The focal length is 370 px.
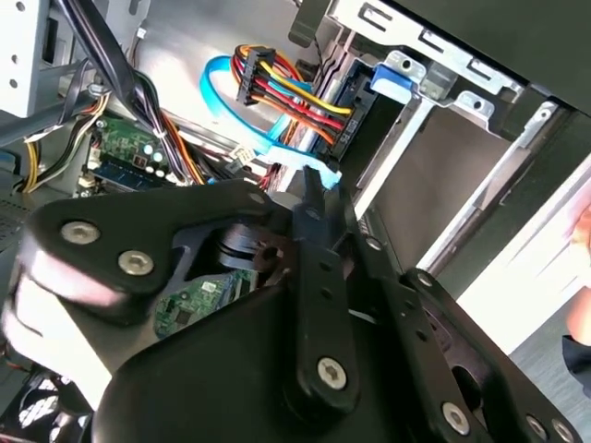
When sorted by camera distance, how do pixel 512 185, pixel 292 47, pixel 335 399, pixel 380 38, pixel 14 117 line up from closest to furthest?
1. pixel 335 399
2. pixel 380 38
3. pixel 512 185
4. pixel 14 117
5. pixel 292 47

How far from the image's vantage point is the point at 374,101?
0.532 ft

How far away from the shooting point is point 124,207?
0.269 ft

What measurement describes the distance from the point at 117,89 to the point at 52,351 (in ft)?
0.58

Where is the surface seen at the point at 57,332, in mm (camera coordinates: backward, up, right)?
(-69, -22, -45)

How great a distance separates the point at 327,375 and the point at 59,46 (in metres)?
0.33

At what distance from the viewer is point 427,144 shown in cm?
27.9

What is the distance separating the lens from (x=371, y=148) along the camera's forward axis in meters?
0.17

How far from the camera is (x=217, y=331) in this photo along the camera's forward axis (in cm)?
7.2

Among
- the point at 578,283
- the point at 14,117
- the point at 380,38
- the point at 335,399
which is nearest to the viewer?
the point at 335,399

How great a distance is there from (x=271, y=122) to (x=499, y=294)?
0.31 metres

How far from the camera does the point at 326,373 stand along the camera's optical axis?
6.4 centimetres

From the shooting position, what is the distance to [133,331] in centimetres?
6.8

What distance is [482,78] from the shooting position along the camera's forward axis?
0.14 metres

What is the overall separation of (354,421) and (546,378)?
7.168 ft

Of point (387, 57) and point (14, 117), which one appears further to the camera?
point (14, 117)

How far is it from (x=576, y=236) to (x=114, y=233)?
1.386 ft

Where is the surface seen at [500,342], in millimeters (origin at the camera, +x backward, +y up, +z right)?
(-444, -152, 252)

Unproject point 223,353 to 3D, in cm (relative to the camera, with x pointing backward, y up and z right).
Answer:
(-6.8, -2.5, -1.3)

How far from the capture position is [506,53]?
0.13m

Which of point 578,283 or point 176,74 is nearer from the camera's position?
point 176,74

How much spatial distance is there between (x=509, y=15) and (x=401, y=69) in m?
0.04

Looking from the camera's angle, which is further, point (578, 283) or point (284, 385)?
point (578, 283)
